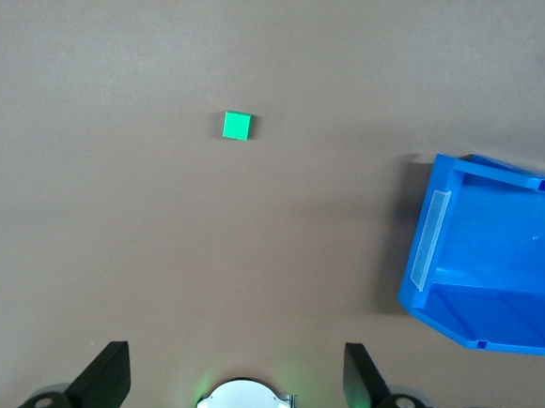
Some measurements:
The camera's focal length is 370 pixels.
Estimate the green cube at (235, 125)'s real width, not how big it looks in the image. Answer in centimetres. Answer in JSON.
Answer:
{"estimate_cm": 3.7}
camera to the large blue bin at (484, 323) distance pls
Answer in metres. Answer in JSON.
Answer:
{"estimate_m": 0.538}
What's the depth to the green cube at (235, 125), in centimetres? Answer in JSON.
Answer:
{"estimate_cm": 50.7}
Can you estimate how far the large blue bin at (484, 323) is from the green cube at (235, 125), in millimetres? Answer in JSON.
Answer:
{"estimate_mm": 467}
